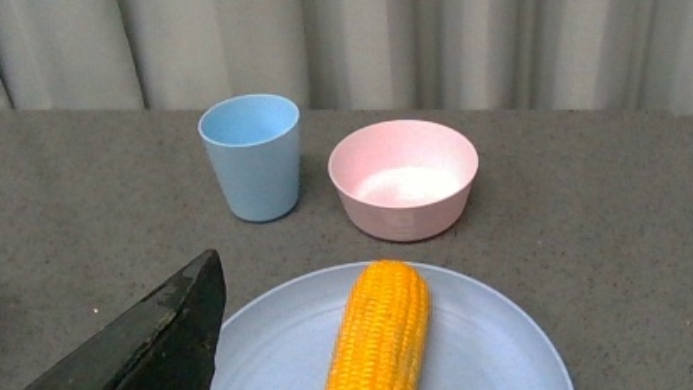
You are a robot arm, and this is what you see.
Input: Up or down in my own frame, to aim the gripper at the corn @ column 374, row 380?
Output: down
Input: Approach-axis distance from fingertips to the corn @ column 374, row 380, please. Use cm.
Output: 16.3 centimetres
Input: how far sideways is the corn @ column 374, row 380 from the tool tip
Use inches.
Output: 1.6 inches left
